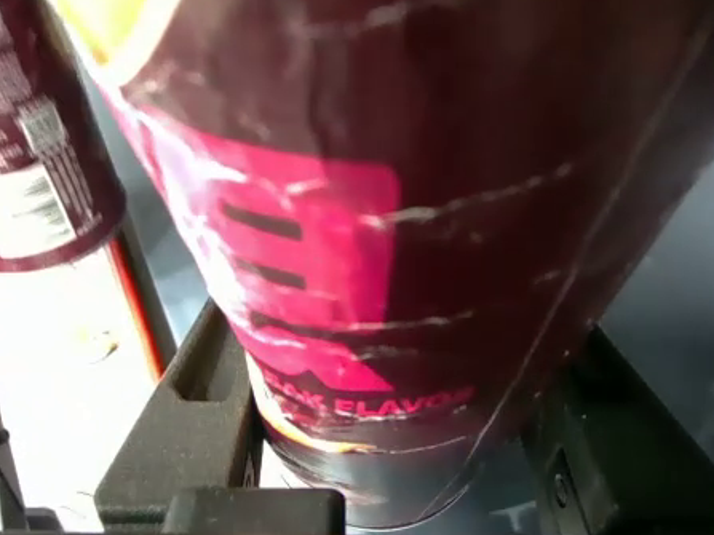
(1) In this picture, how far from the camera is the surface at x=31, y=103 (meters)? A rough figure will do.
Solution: It's about 0.14 meters away.
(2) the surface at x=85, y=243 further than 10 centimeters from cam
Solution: yes
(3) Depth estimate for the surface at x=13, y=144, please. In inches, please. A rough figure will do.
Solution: It's about 6 inches away.
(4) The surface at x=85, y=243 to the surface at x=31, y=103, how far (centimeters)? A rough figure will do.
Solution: It's about 5 centimeters.
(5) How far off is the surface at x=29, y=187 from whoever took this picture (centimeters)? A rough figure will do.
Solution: Maybe 15 centimeters.
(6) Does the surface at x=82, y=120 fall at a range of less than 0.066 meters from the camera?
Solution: no
